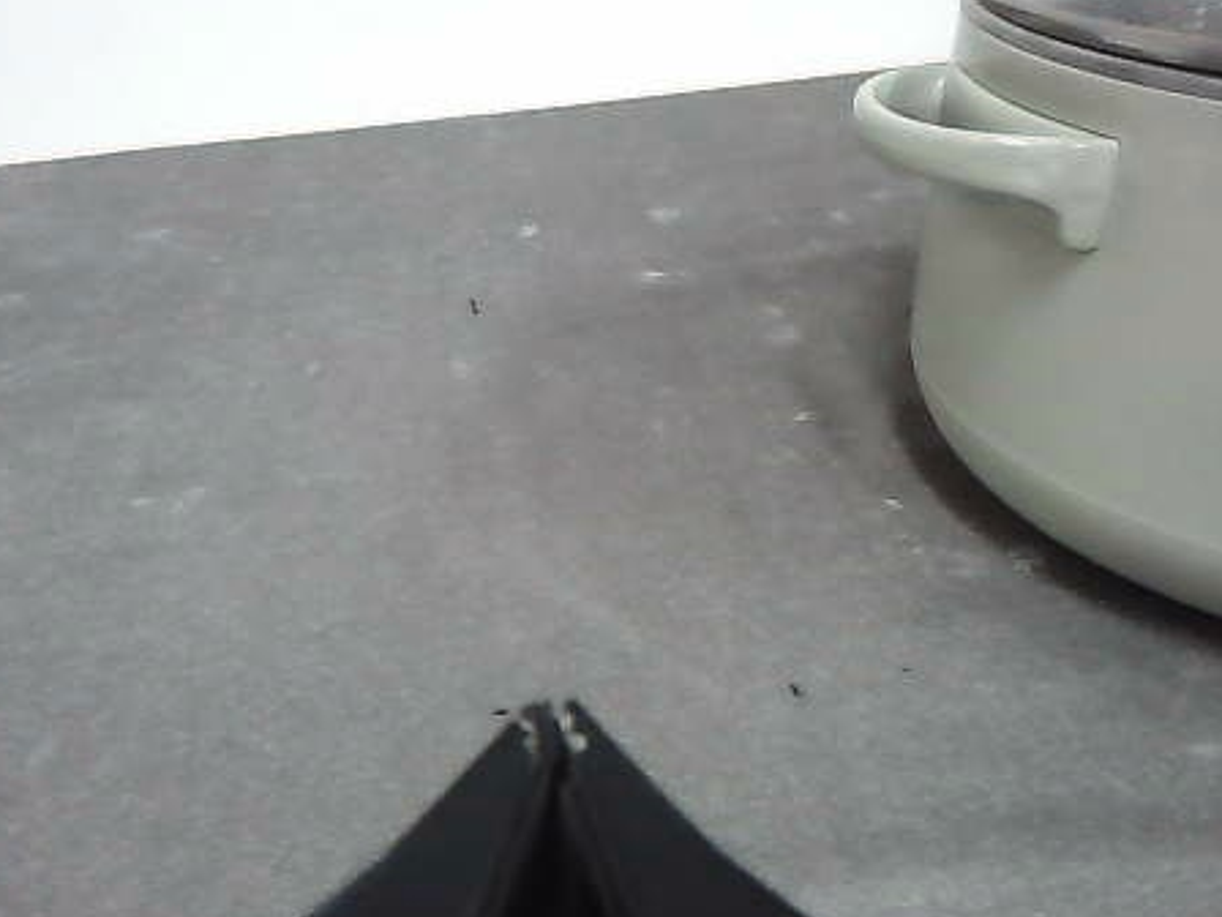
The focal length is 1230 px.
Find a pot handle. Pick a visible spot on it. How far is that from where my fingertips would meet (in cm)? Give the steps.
Where the fingertips would meet: at (551, 743), depth ~ 13.3 cm
Pot handle: at (1032, 156), depth ~ 26.6 cm
Ahead = object depth - fingertip depth = 26.6 - 13.3 = 13.3 cm
Right of the fingertips ~ 10.3 cm
Down from the fingertips ~ -9.9 cm
Straight-line distance = sqrt(ahead**2 + right**2 + down**2) = sqrt(13.3**2 + 10.3**2 + (-9.9)**2) = 19.5 cm
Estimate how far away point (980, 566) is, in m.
0.340
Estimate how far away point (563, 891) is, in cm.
11.3
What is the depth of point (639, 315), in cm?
49.6
